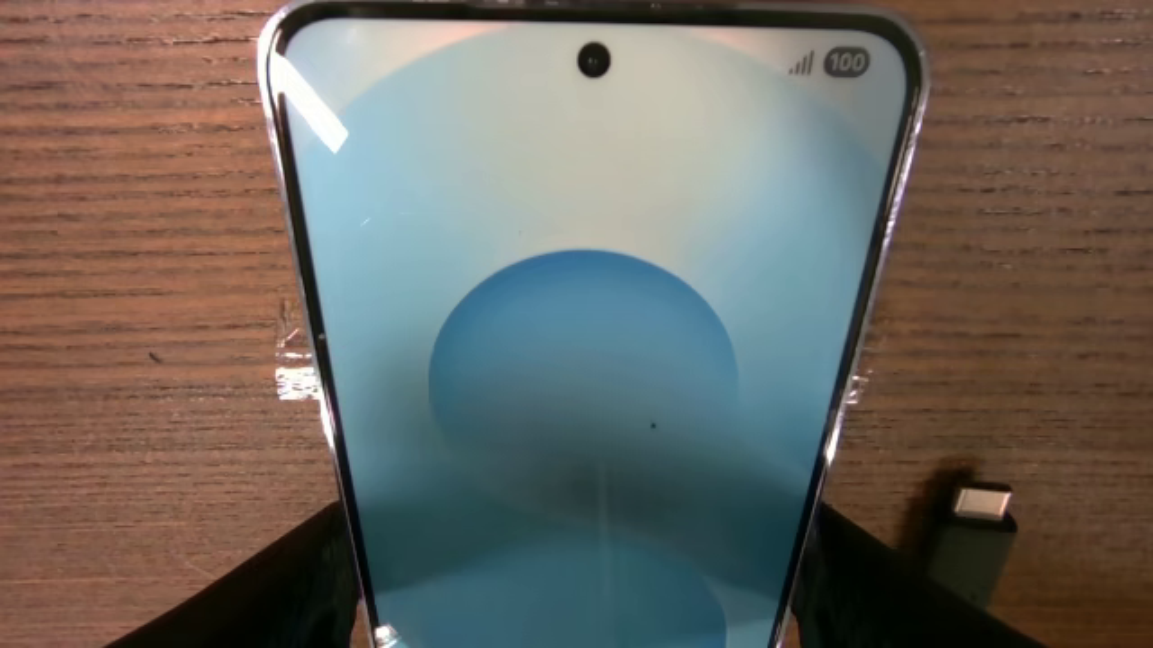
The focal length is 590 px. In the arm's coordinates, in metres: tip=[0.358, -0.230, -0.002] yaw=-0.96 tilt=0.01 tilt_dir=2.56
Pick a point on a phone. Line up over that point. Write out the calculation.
Phone: pixel (586, 342)
Where the gripper would land: (571, 533)
Error right in the picture ≈ 0.001 m
Error up in the picture ≈ 0.038 m
Picture right, in the arm's axes = (cos(yaw), sin(yaw)) = (cos(-0.96), sin(-0.96)) = (0.574, -0.819)
Picture up, in the arm's axes = (-sin(yaw), cos(yaw)) = (0.819, 0.574)
Move = error right × picture right + error up × picture up = 0.001 × (0.574, -0.819) + 0.038 × (0.819, 0.574) = (0.032, 0.021) m
Target = tip + move = (0.358, -0.230) + (0.032, 0.021) = (0.390, -0.209) m
Distance to move = √(0.032² + 0.021²) = 0.038 m
Lined up to begin with (within 0.02 m)? 0.038 ≥ 0.02, so no
